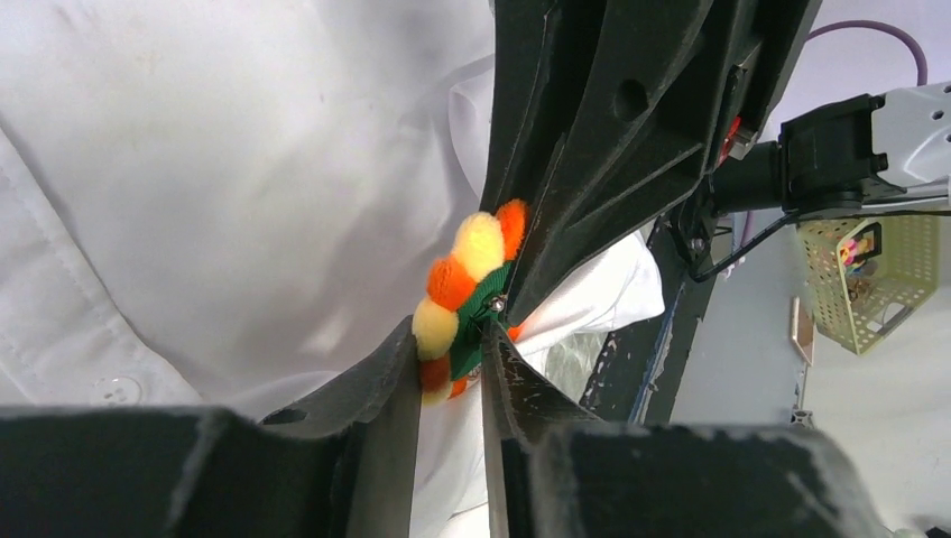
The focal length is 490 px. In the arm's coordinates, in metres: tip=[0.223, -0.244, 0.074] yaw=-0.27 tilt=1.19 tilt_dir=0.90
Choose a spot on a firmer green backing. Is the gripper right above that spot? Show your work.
Firmer green backing: at (480, 319)
Going straight down, the gripper lands at: (349, 329)
Gap right in the image ≈ -0.003 m
Gap up in the image ≈ 0.002 m
Image right, in the arm's axes = (cos(yaw), sin(yaw)) = (cos(-0.27), sin(-0.27)) = (0.964, -0.267)
Image up, in the arm's axes = (-sin(yaw), cos(yaw)) = (0.267, 0.964)
Move = gap right * image right + gap up * image up = -0.003 * (0.964, -0.267) + 0.002 * (0.267, 0.964) = (-0.002, 0.003) m
Goal = tip + move = (0.223, -0.244) + (-0.002, 0.003) = (0.221, -0.241) m
Length of the move = sqrt((-0.002)^2 + 0.003^2) = 0.004 m
Lined up (within 0.02 m)? 0.004 < 0.02, so yes
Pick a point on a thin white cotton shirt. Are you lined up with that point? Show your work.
Thin white cotton shirt: at (224, 168)
Going straight down, the gripper lands at: (349, 329)
Gap right in the image ≈ -0.052 m
Gap up in the image ≈ 0.052 m
Image right, in the arm's axes = (cos(yaw), sin(yaw)) = (cos(-0.27), sin(-0.27)) = (0.964, -0.267)
Image up, in the arm's axes = (-sin(yaw), cos(yaw)) = (0.267, 0.964)
Move = gap right * image right + gap up * image up = -0.052 * (0.964, -0.267) + 0.052 * (0.267, 0.964) = (-0.036, 0.064) m
Goal = tip + move = (0.223, -0.244) + (-0.036, 0.064) = (0.187, -0.180) m
Length of the move = sqrt((-0.036)^2 + 0.064^2) = 0.073 m
Lined up (within 0.02 m)? 0.073 >= 0.02, so no
